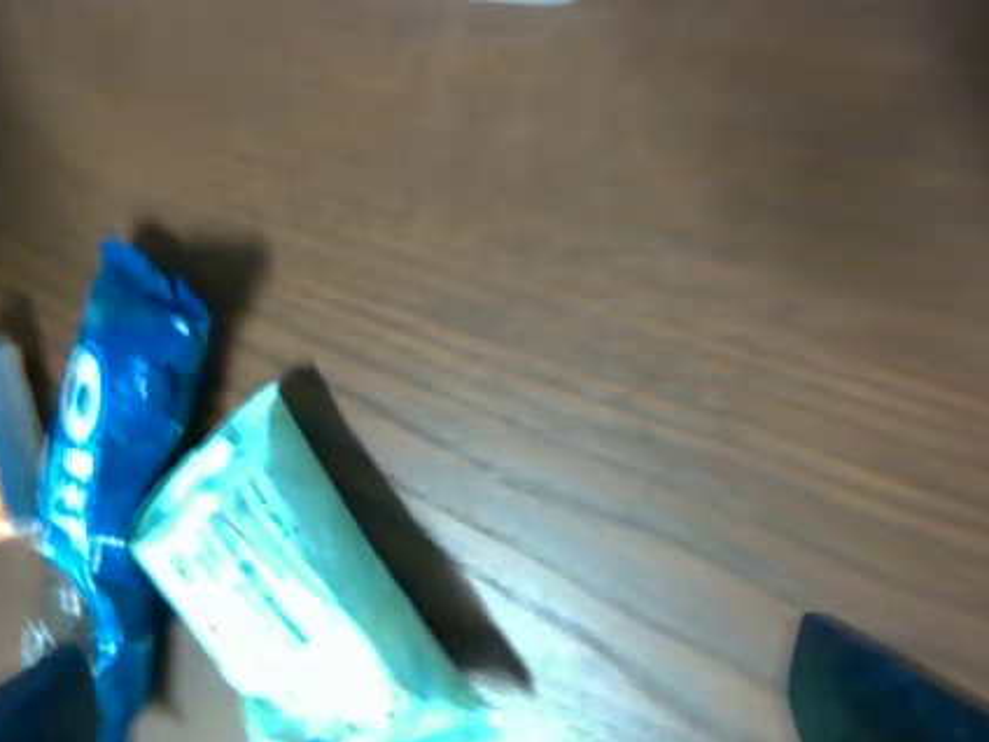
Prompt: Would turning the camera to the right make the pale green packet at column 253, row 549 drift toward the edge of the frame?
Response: Yes.

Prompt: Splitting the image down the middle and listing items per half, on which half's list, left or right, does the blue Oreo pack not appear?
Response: Right.

